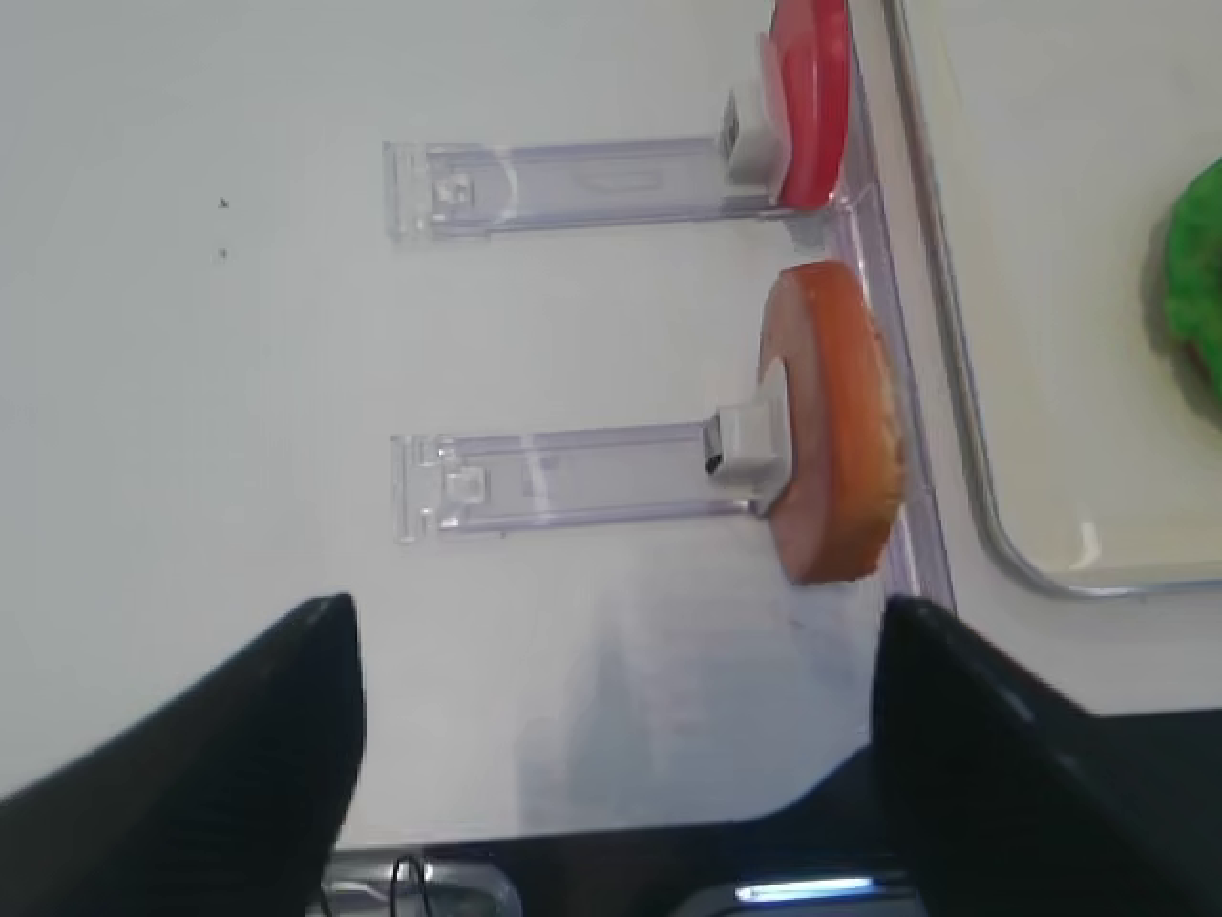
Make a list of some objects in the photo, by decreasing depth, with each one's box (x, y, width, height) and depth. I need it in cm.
1. white tray: [894, 0, 328, 596]; 36.8 cm
2. red toy slice: [771, 0, 81, 210]; 29.4 cm

